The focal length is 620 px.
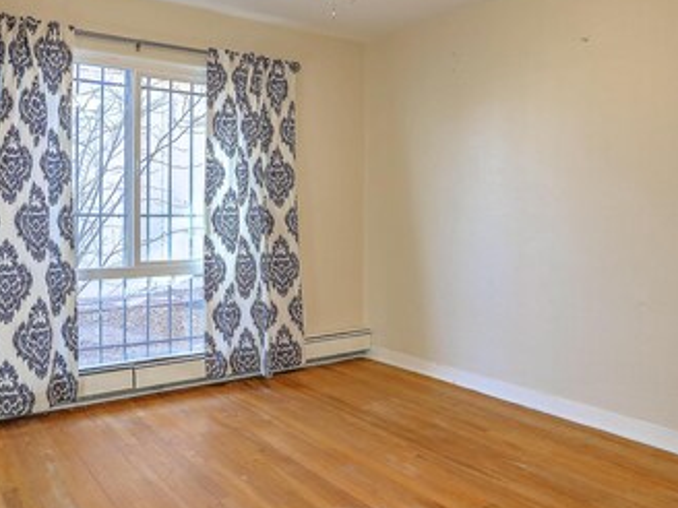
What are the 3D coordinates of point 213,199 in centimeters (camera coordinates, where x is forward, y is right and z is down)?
(406, -84, -37)

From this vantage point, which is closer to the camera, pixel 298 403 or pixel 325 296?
pixel 298 403

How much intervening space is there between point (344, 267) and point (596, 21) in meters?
2.45

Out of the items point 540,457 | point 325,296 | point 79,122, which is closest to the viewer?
point 540,457

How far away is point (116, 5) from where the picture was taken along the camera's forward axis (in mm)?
3644

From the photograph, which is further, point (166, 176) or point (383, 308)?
point (383, 308)

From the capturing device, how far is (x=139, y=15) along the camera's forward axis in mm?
3730

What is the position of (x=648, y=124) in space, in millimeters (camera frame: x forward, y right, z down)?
(3168, 1575, -669)

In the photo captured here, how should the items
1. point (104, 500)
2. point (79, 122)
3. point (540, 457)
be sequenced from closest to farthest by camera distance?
point (104, 500) → point (540, 457) → point (79, 122)

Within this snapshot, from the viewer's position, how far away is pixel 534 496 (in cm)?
266

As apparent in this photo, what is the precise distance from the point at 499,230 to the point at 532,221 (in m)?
0.24

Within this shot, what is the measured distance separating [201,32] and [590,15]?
2.39 m

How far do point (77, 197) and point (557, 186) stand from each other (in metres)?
2.83

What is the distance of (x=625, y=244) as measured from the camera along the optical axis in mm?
3310

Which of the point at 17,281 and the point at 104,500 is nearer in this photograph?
the point at 104,500

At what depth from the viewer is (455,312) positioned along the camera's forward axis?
4.23 meters

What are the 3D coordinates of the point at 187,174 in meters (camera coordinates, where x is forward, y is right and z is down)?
(4.09, -1.03, -0.54)

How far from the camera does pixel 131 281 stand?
3919 millimetres

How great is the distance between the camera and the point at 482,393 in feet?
13.3

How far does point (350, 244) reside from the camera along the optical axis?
486 cm

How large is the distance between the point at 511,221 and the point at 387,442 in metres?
1.55

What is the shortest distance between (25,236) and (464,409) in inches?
105

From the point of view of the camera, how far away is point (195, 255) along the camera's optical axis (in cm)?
415
